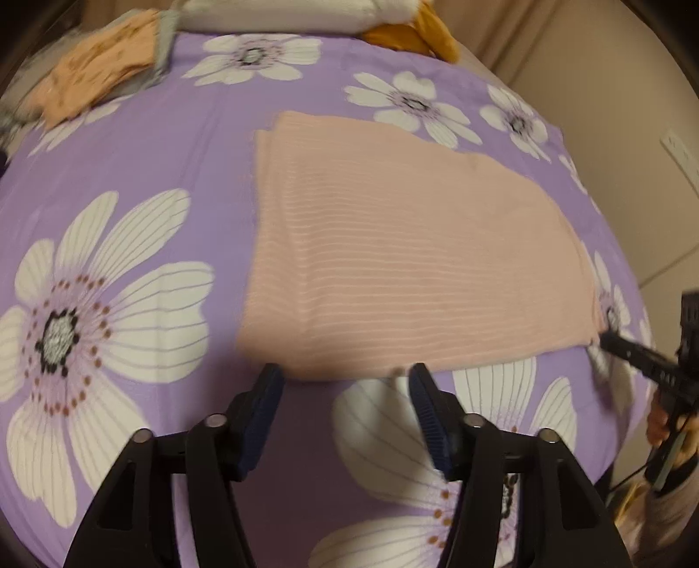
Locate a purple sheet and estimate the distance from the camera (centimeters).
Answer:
[174,144], 19.2 centimeters

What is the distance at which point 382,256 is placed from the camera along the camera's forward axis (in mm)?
180

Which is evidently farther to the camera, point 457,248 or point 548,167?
point 548,167

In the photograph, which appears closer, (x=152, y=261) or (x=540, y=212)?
(x=152, y=261)

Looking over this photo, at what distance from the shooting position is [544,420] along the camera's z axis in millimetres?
157

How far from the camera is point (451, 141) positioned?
312 millimetres

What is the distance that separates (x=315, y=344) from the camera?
0.143 meters

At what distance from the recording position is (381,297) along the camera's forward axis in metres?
0.166

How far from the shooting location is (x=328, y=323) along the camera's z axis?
0.492 ft

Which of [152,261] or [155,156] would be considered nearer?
[152,261]

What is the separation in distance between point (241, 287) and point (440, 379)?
131mm

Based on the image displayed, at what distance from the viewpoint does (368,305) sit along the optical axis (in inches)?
6.35

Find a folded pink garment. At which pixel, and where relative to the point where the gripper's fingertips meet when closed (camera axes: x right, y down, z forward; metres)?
(392, 262), offset (0.030, -0.060, 0.050)

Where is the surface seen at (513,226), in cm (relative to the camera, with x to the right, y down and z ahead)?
(17.9, -8.0, 24.6)

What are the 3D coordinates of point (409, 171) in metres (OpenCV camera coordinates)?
(0.058, -0.123, 0.235)

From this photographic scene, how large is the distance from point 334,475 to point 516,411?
135mm

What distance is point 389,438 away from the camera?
13.0 centimetres

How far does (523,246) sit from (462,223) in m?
0.081

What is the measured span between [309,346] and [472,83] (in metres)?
0.619

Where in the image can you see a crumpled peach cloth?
[96,74]
